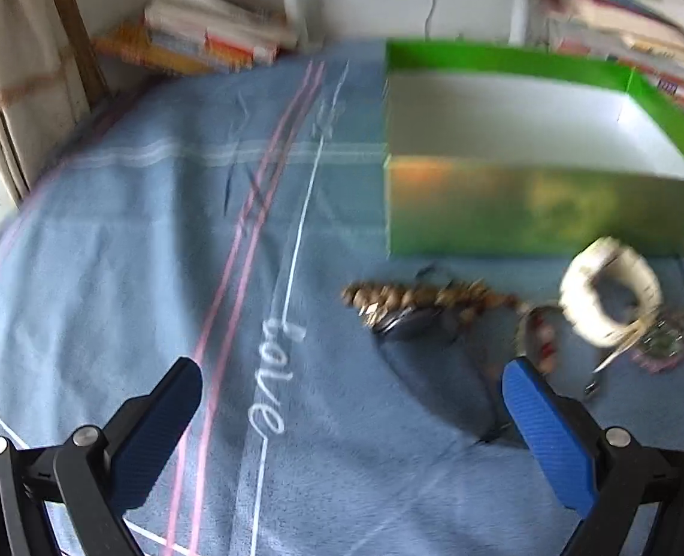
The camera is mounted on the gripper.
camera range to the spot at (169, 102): 41.8 cm
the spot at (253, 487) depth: 15.3 cm
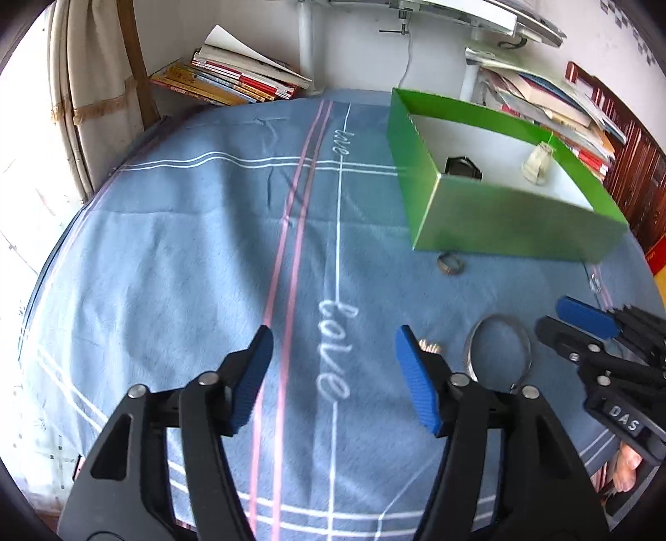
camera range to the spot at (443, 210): 15.9 cm
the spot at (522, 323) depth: 15.8 cm
